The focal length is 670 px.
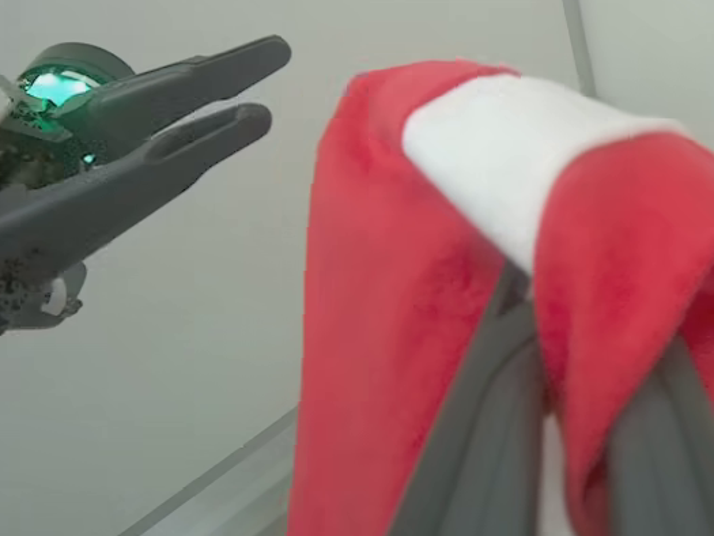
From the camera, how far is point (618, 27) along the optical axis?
869 millimetres

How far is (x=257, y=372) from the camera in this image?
3.207ft

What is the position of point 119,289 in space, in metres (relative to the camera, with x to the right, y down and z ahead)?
(-0.261, 0.020, 0.864)

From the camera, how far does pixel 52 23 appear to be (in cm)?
74.5

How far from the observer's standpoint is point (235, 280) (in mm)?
911

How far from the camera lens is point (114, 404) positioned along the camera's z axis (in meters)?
0.917

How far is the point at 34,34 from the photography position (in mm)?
737

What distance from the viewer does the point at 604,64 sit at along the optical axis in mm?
922

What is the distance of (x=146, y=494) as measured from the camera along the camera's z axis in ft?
3.202

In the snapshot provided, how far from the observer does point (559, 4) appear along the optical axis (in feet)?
3.232

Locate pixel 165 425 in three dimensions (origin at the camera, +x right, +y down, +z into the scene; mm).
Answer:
(-227, 191, 946)
